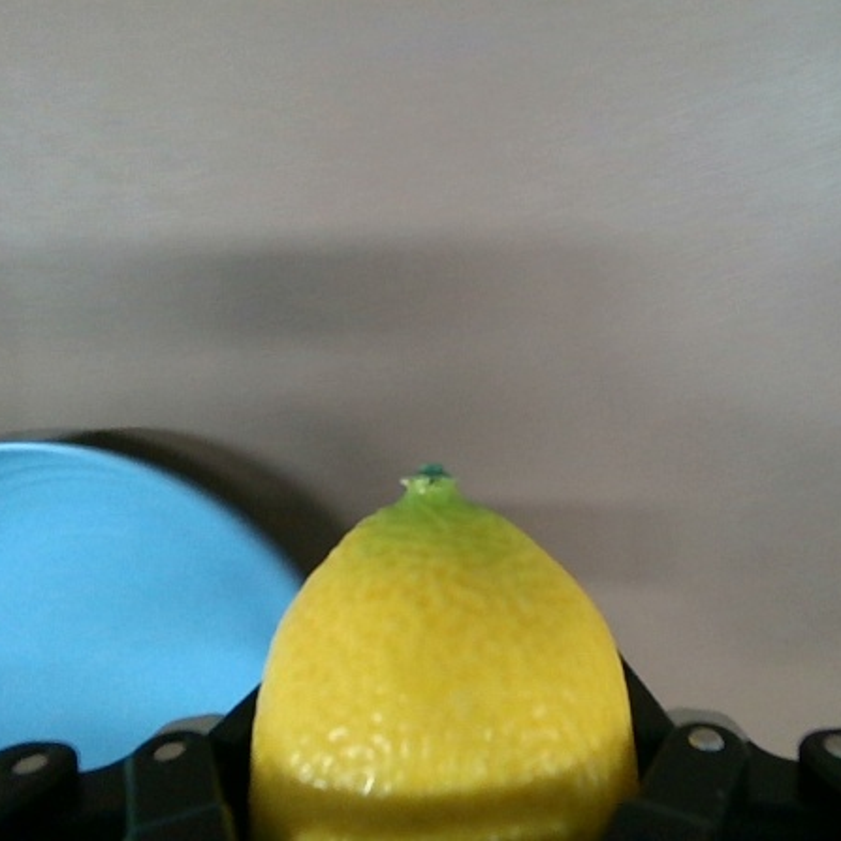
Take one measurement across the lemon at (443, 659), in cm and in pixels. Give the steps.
Actual size ≈ 5.3 cm
Edges: (268, 659), (618, 659)
Size in pixels = 618 - 268 = 350 px
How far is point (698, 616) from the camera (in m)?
0.25
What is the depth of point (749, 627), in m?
0.24
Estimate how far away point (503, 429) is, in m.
0.24
